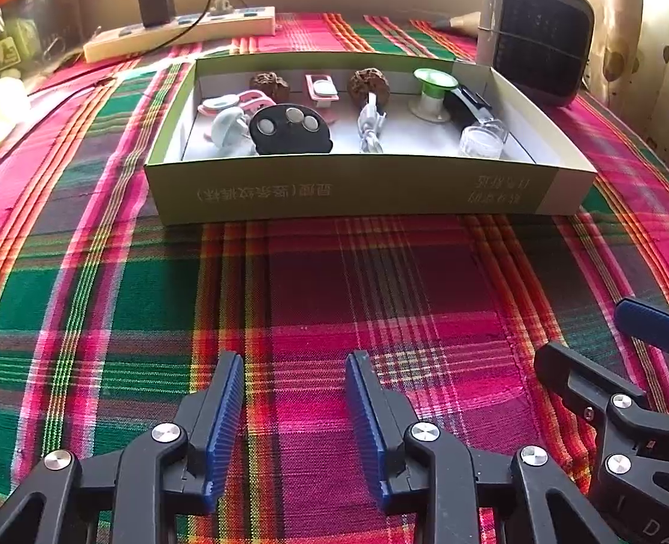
> camera to the spot at pixel [316, 136] distance pls
(Unit: centimeters)
Estimated at 19.3 cm.
> Not the pixel distance, the real one: how far is the spot at pixel [316, 136] from the spot at pixel [155, 434], in centimeters?
Roughly 16.8 cm.
> Determine whether the spot at pixel [235, 242] or the spot at pixel [164, 85] is closer to the camera.
The spot at pixel [235, 242] is nearer the lens.
> Checking: how far is the spot at pixel [563, 386] from my camera right now, in centimeters?
It's 11.4 cm away.
> I need to know which is nearer the camera, the spot at pixel [155, 434] or the spot at pixel [457, 366].
The spot at pixel [155, 434], it seems.
